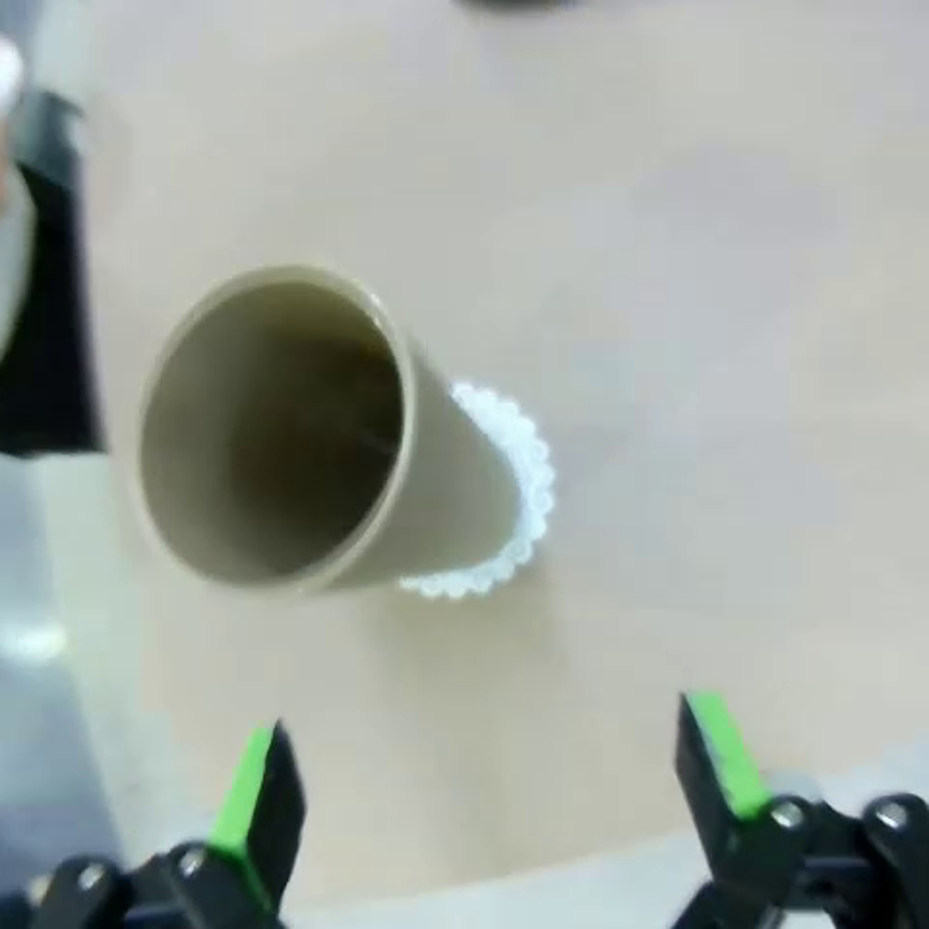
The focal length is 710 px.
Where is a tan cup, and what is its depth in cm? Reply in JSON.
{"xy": [314, 459], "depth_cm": 27.3}
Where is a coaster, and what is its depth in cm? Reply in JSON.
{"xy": [529, 527], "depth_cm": 30.7}
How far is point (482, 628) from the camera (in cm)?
31.1
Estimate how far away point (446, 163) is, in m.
0.349
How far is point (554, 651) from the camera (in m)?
0.299
